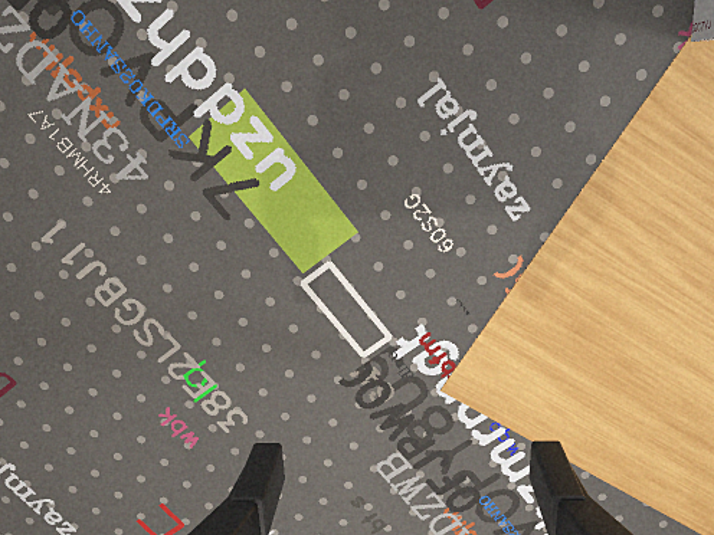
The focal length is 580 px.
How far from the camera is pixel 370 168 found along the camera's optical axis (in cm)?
21.3

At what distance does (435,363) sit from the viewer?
0.233m

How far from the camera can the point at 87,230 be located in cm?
22.6

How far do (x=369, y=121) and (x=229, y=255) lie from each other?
0.073 m

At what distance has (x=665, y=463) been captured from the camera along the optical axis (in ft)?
0.783

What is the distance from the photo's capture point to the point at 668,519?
24.7 centimetres

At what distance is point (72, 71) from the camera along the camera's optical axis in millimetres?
210

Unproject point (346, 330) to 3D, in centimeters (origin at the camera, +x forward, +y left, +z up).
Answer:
(23.1, 0.4, -2.5)

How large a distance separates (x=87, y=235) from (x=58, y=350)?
0.169ft

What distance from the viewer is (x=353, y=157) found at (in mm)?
212

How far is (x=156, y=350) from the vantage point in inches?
9.39

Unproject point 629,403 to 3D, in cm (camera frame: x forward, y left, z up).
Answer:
(23.2, -11.1, -5.6)

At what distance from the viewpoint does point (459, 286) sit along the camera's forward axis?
0.223 meters

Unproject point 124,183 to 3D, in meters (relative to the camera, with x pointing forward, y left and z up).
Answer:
(0.220, 0.085, 0.031)

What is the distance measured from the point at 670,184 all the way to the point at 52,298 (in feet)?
0.779
